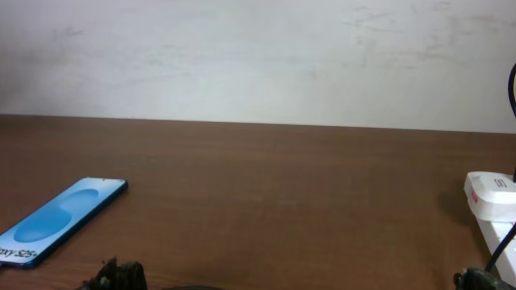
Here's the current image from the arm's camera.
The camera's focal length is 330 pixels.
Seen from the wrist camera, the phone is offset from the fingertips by 300 mm to the left.
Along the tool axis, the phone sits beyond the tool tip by 212 mm.
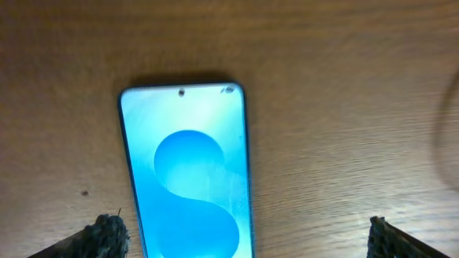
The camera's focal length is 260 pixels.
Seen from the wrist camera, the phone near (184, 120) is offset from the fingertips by 40 mm to the left.
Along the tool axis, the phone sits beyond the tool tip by 73 mm.
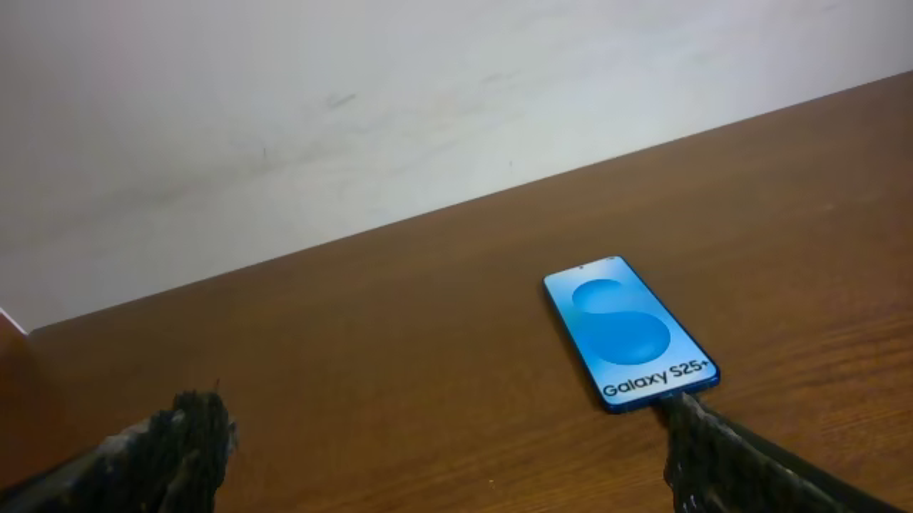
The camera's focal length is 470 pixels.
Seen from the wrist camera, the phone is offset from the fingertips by 127 mm to the right.
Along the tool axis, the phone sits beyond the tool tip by 173 mm.
